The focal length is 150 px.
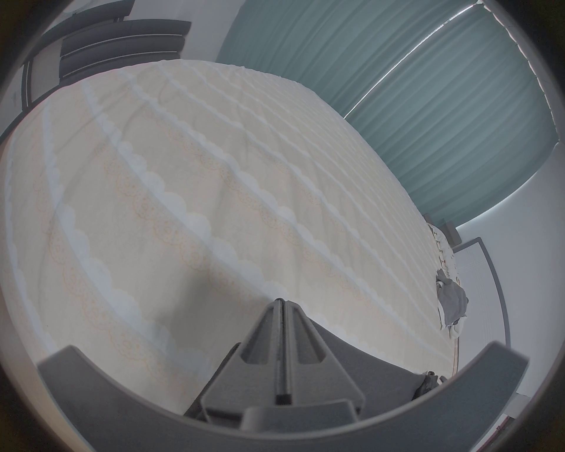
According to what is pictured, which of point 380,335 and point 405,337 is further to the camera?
point 405,337

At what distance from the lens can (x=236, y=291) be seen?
109mm

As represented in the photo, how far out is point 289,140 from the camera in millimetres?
264

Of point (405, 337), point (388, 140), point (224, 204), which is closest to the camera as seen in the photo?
point (224, 204)

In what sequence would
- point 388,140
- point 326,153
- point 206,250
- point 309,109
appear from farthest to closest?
point 388,140, point 309,109, point 326,153, point 206,250

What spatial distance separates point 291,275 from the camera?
0.14 meters

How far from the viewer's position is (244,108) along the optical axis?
0.24 meters

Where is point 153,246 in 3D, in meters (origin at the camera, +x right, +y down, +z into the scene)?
(-0.091, 0.014, 0.089)

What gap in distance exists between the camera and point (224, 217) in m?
0.13

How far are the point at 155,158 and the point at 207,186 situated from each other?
0.06 metres

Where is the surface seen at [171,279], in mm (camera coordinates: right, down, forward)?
(-75, 36, 87)

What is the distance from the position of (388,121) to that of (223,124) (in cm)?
148.0

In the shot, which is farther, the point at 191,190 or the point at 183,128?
the point at 183,128

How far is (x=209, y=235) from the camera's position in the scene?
116mm

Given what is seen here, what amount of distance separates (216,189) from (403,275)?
411 millimetres

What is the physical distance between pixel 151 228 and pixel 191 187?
51mm

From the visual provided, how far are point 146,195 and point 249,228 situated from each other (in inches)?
3.71

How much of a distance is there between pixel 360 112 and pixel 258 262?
5.066ft

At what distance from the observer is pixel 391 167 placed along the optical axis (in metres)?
1.21

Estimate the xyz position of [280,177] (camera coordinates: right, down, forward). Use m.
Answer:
(-0.001, -0.065, 0.197)

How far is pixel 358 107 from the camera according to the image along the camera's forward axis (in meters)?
1.03

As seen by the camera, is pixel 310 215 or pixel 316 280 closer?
pixel 316 280

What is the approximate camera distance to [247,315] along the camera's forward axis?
0.345 ft
